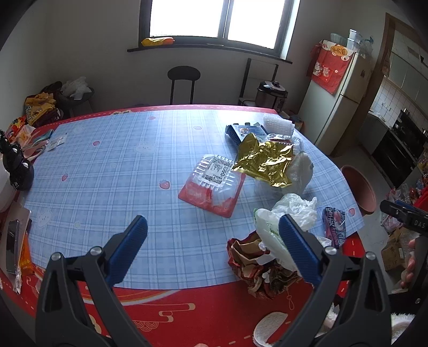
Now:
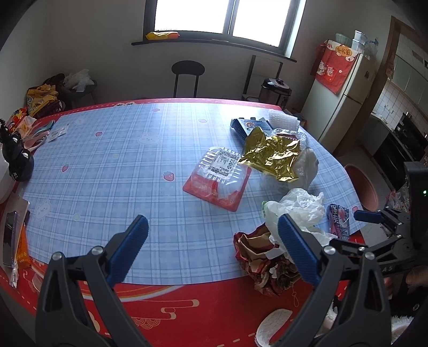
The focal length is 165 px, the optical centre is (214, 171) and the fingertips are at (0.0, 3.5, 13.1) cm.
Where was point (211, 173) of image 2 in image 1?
[204, 181]
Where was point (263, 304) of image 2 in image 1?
[257, 307]
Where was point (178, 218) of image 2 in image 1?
[174, 225]
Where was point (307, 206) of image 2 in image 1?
[299, 212]
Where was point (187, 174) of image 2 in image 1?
[182, 182]
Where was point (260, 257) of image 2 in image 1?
[252, 262]
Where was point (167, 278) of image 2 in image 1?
[164, 283]
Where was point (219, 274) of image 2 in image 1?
[214, 279]
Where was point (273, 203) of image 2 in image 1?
[263, 211]
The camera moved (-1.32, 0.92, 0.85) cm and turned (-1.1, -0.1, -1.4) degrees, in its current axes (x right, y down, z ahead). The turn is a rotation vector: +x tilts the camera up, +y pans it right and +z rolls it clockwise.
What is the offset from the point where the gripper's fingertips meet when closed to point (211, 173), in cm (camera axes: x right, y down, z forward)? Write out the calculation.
Same point in image 1: (204, 181)
Lens distortion: small
With the camera's turn undone = (204, 181) rotated by (1.1, 0.1, 1.4) degrees = (204, 178)
Shift in x = 204 − 211 = -7 px, too small to triangulate
Depth ≈ 32.7 cm
Right of the camera = (x − centre x) × depth ÷ focal length = (211 − 214) × 32.7 ÷ 165 = -0.6 cm
Down from the camera = (y − centre y) × depth ÷ focal length = (173 − 171) × 32.7 ÷ 165 = 0.4 cm
Offset = (right, down, depth) − fingertips = (-0.6, 0.4, 32.7) − (0.0, 3.5, 13.1) = (-0.6, -3.1, 19.6) cm
Is that point where the fingertips would close? no
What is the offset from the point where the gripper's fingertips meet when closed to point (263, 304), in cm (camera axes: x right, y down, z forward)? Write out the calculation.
Same point in image 1: (257, 307)
Lens distortion: too large to triangulate
Depth ≈ 21.1 cm
Right of the camera ≈ 8.6 cm
Down from the camera ≈ 23.6 cm
Offset = (right, down, depth) − fingertips = (8.6, 23.6, 21.1) − (0.0, 3.5, 13.1) = (8.6, 20.1, 8.0) cm
Is that point where the fingertips would close? no
